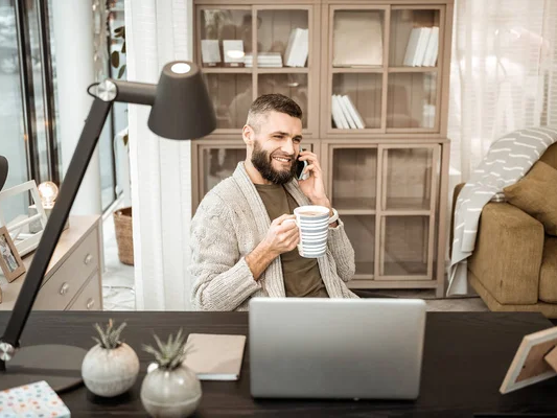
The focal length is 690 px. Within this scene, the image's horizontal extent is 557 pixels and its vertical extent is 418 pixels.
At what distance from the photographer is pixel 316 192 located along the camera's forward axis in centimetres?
228

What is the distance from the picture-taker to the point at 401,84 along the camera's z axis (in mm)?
3704

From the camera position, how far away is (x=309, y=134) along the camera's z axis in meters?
3.66

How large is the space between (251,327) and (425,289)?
9.38ft

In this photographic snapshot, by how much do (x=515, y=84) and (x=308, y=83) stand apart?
1372 mm

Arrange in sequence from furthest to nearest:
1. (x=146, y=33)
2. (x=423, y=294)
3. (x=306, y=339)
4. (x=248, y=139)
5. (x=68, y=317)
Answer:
(x=423, y=294) → (x=146, y=33) → (x=248, y=139) → (x=68, y=317) → (x=306, y=339)

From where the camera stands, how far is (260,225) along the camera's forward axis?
2091mm

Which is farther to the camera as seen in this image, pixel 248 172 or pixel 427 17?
pixel 427 17

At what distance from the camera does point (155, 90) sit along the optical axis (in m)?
1.25

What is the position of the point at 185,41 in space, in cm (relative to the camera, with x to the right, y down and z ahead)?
(-45, -81, 333)

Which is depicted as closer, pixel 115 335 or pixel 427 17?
pixel 115 335

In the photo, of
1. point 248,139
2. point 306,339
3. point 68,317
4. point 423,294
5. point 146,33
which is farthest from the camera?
point 423,294

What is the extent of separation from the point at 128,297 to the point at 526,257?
6.72 feet

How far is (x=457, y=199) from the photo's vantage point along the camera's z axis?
371 cm

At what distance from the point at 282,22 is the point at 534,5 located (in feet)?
5.15

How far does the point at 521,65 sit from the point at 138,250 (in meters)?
2.51

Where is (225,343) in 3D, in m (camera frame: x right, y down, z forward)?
(-0.12, 0.30, 1.51)

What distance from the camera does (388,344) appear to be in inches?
48.7

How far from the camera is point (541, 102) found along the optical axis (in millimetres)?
4161

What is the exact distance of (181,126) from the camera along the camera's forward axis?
123 cm

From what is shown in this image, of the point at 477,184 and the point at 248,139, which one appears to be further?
the point at 477,184

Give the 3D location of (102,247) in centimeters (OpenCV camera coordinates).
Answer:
(-108, 24, 422)

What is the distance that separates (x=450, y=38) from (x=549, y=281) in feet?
4.43
